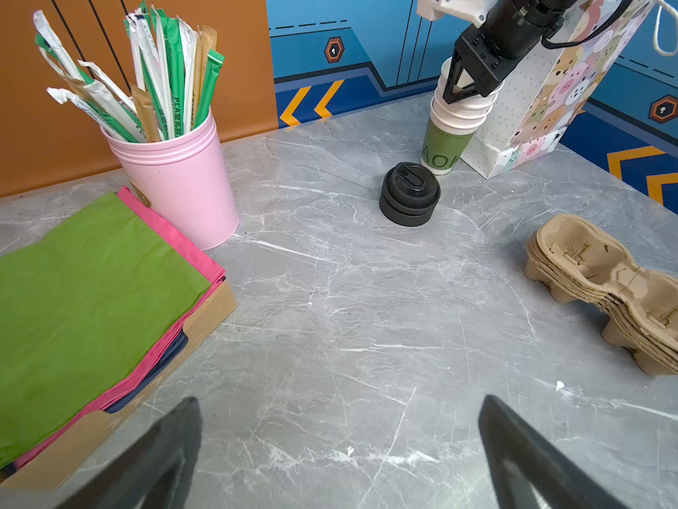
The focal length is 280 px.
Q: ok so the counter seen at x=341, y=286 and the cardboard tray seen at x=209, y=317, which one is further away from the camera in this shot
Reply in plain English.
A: The counter lies farther out.
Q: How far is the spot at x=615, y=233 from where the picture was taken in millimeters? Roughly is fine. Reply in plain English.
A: 478 mm, roughly.
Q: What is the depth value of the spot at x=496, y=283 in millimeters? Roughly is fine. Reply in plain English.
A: That's 401 mm.
